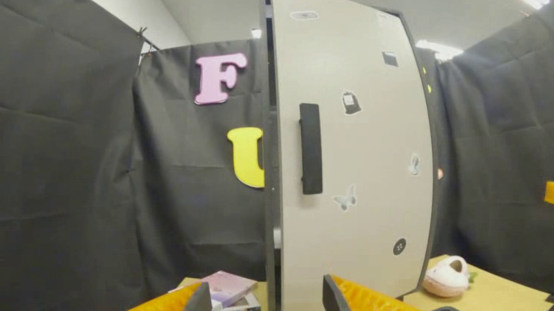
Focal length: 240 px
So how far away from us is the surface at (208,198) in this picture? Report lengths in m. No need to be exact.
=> 1.08 m, roughly.
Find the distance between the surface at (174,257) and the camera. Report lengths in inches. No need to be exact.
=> Depth: 40 in.
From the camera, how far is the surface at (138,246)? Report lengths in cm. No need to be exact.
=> Close to 99 cm.
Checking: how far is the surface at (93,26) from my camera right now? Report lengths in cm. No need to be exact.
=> Approximately 75 cm.
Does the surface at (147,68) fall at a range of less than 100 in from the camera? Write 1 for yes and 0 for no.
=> 1
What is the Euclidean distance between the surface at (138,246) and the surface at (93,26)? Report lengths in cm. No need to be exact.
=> Somewhere around 130 cm.
